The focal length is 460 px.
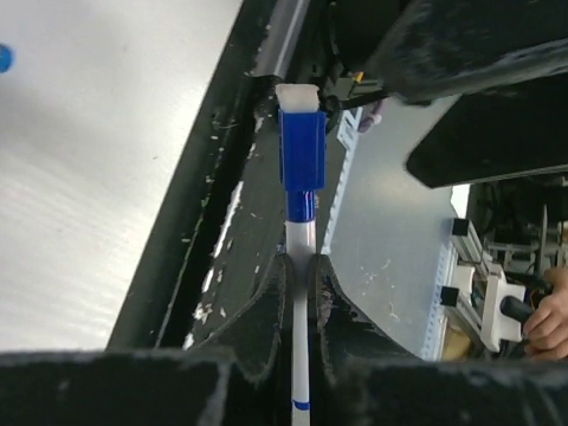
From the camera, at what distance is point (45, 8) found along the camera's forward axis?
174 mm

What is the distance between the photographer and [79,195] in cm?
19.4

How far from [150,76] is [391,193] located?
1.057ft

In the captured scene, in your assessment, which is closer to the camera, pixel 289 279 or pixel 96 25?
pixel 289 279

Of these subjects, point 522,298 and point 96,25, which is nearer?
point 96,25

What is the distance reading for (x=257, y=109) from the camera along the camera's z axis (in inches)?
11.33

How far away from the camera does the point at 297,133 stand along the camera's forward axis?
4.96 inches

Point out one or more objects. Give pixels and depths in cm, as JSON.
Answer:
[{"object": "thin white pen", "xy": [302, 259], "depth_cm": 14.1}]

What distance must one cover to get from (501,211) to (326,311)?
4945mm

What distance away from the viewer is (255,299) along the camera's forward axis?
0.102m

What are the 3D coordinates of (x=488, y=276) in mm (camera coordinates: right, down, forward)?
(399, 124, 883)

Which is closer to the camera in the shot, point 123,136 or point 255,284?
point 123,136

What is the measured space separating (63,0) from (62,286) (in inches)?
4.44

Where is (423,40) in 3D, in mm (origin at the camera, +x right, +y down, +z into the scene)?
(25, -32, 82)

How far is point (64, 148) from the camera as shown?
18.6 cm

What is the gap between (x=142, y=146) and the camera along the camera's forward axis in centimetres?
21.8

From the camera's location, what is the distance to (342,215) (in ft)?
1.291

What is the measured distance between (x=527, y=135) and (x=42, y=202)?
175 mm
